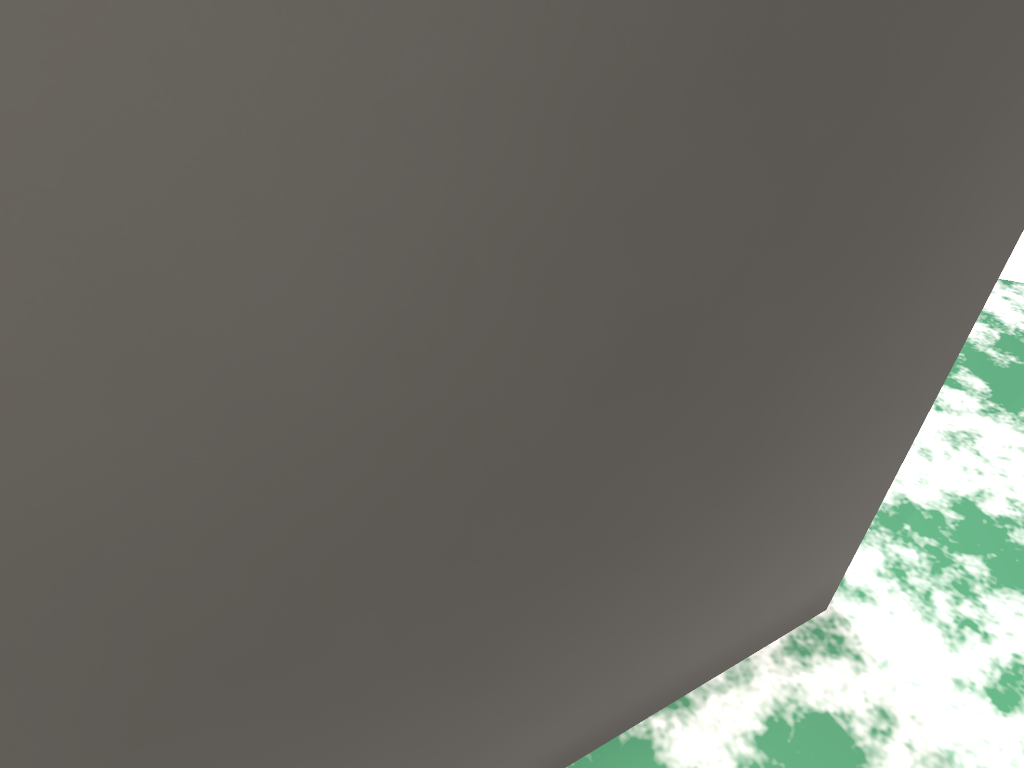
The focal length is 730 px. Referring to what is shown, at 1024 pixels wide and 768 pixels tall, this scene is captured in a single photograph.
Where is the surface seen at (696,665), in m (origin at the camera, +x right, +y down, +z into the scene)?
(0.093, 0.141, 0.366)

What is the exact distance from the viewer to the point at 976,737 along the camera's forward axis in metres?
0.371

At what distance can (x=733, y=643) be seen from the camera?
1.234 ft

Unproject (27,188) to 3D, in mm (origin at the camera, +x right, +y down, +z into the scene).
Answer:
(-68, -28, 103)

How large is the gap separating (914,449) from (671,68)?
48.1cm

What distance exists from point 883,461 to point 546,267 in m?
0.247

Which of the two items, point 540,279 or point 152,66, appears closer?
point 152,66

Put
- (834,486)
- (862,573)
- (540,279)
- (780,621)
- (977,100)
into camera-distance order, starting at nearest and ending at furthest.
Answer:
(540,279) < (977,100) < (834,486) < (780,621) < (862,573)

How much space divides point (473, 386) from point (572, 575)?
104mm

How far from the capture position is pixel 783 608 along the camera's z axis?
0.385 m

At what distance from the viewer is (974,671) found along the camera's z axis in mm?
400

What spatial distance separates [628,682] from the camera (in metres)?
0.332

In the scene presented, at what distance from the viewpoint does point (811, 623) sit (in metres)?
0.420

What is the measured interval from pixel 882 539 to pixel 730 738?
181 mm

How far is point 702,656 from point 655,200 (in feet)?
0.892

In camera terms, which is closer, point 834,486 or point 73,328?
point 73,328

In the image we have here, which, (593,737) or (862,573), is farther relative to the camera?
(862,573)

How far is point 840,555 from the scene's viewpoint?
38.3 cm

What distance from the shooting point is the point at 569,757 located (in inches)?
13.74

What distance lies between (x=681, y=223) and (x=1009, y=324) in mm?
643

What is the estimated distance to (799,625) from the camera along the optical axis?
418 mm

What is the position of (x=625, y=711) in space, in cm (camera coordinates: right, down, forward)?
(5.5, 15.8, 35.2)

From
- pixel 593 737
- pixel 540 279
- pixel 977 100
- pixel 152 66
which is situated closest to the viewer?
pixel 152 66
